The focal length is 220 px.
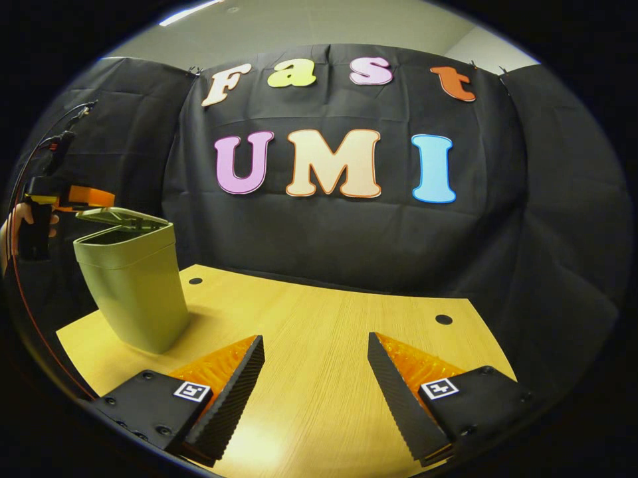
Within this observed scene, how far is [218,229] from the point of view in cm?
91.0

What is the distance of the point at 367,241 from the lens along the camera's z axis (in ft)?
2.564

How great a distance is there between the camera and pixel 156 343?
0.953 feet

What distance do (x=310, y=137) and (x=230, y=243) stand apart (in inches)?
23.91

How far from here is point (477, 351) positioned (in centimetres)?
34.6

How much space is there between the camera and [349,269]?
81.6 cm

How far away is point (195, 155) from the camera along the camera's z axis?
0.884 m

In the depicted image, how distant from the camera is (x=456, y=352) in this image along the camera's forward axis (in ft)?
1.179

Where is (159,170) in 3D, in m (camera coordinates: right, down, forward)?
(-0.870, -0.461, 0.921)

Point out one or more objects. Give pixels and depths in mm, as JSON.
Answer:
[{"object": "wooden desk", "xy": [318, 332], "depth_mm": 459}, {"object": "pale green plastic desktop bin", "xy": [133, 293], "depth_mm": 249}]

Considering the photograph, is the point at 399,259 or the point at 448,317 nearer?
the point at 448,317

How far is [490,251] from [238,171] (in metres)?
1.109

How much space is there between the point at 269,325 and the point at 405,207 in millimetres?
616

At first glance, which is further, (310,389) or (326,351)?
(326,351)

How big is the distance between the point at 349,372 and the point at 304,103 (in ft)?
3.384

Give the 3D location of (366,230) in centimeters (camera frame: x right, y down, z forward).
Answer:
(17.1, -4.0, 77.5)

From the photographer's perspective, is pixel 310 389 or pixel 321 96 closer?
pixel 310 389

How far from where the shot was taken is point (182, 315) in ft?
1.332
